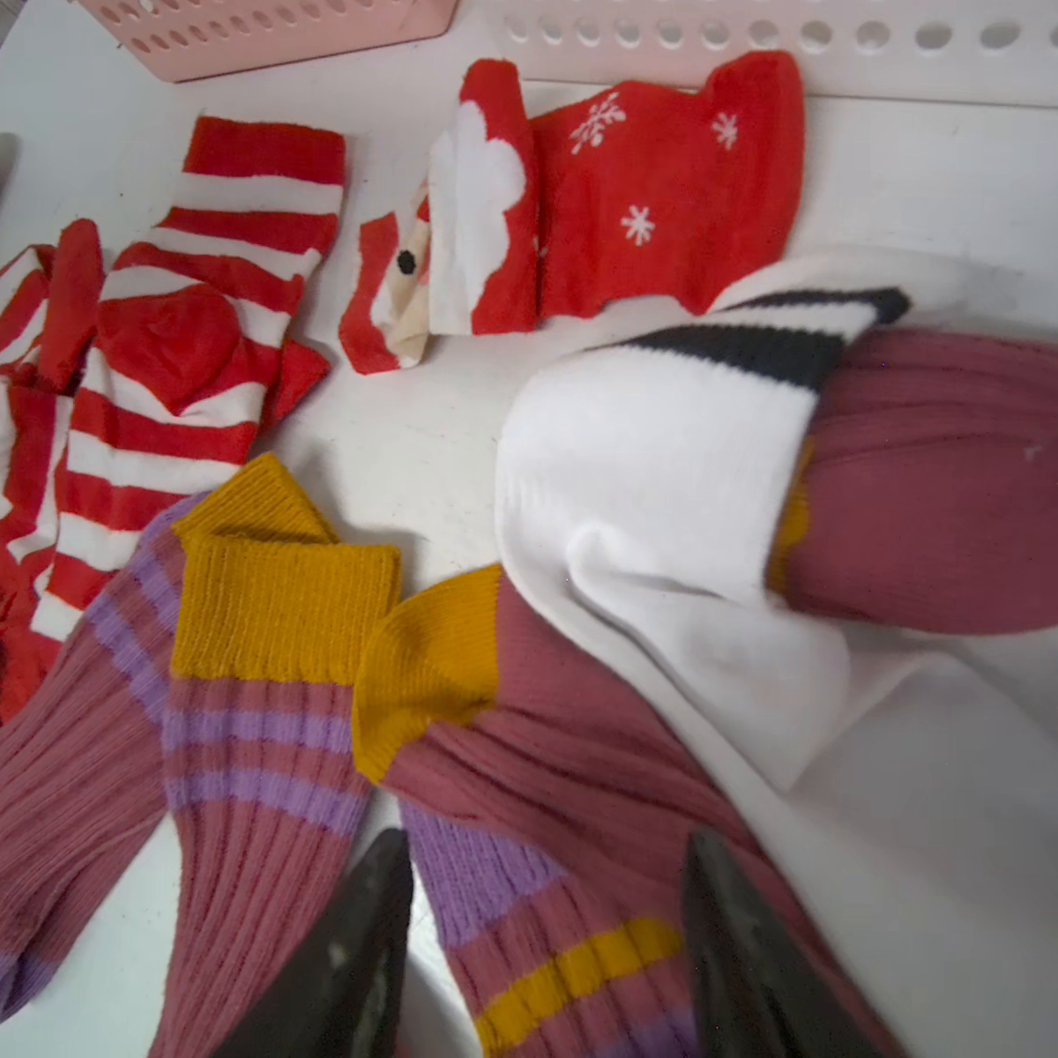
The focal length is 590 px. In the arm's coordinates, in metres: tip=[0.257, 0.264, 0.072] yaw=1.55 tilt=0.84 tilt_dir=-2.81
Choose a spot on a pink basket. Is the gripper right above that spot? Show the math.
Pink basket: at (189, 38)
Going straight down, the gripper lands at: (577, 843)
Gap right in the image ≈ -0.203 m
Gap up in the image ≈ 0.322 m
Image right, in the arm's axes = (cos(yaw), sin(yaw)) = (cos(1.55), sin(1.55)) = (0.021, 1.000)
Image up, in the arm's axes = (-sin(yaw), cos(yaw)) = (-1.000, 0.021)
Move = gap right * image right + gap up * image up = -0.203 * (0.021, 1.000) + 0.322 * (-1.000, 0.021) = (-0.326, -0.196) m
Goal = tip + move = (0.257, 0.264) + (-0.326, -0.196) = (-0.069, 0.068) m
Distance to move = sqrt((-0.326)^2 + (-0.196)^2) = 0.380 m
Lined up (within 0.02 m)? 0.380 >= 0.02, so no
